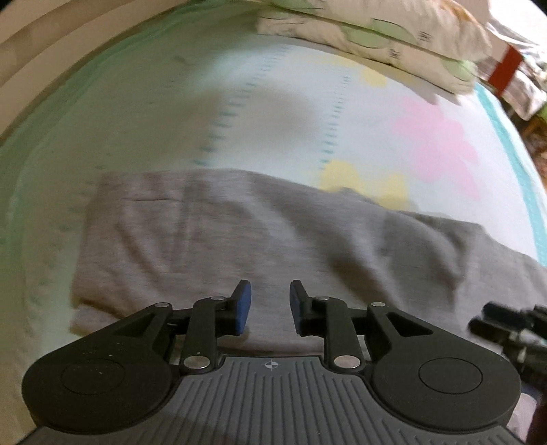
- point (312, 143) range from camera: 326 millimetres.
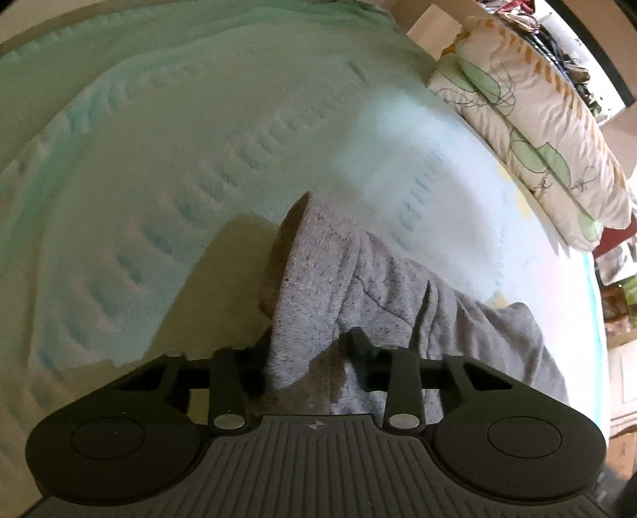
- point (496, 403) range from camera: 61 millimetres.
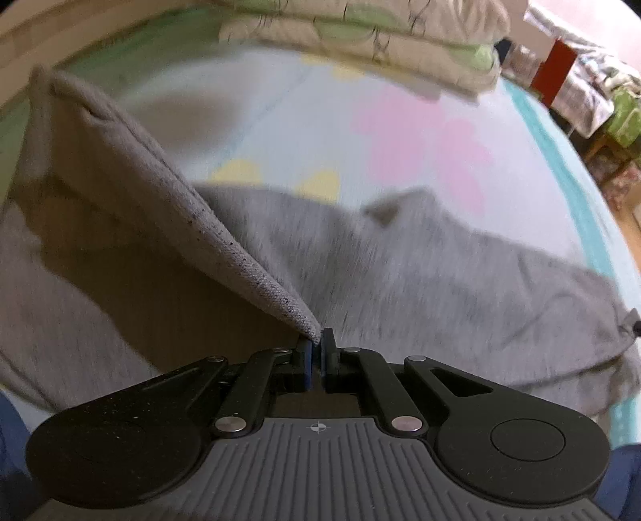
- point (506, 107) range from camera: 575 millimetres.
